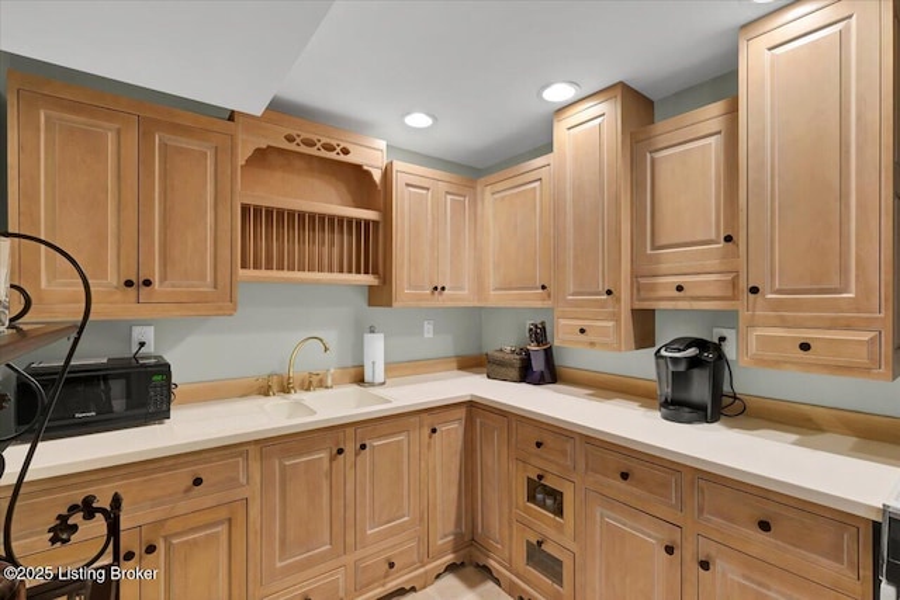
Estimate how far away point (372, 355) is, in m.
2.521
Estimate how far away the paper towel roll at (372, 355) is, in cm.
252.9
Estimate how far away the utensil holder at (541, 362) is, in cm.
253.3
